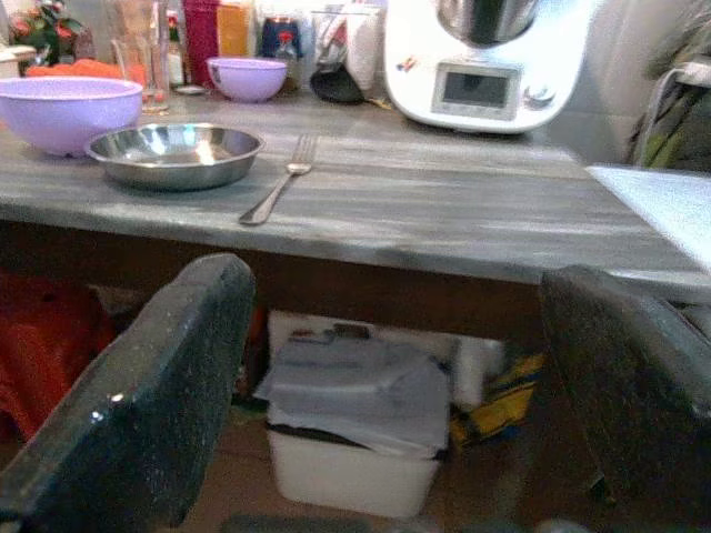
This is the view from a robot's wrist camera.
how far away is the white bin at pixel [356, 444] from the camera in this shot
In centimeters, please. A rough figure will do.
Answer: 78
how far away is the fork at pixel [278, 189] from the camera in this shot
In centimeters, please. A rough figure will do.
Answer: 41
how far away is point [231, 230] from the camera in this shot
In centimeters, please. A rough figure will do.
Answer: 34
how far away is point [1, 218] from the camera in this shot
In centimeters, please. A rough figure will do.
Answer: 37
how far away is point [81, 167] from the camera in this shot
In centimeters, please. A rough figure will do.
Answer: 43
